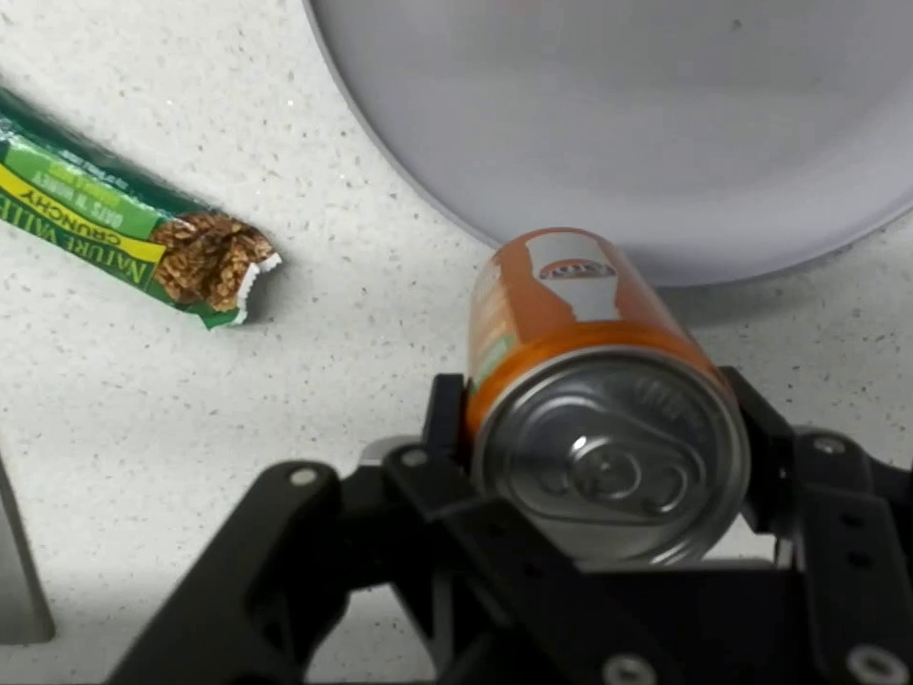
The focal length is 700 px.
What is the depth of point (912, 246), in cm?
27.2
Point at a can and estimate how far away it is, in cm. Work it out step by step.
Location: (604, 417)
Edges: (469, 390), (734, 399)
Span in pixels = √((734 - 469)² + (399 - 390)²) = 265 px
Real span ≈ 5.2 cm
Depth = focal length · real span / span in pixels = 700 · 5.2 / 265 = 13.7 cm
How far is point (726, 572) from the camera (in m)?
0.097
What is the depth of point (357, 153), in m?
0.263
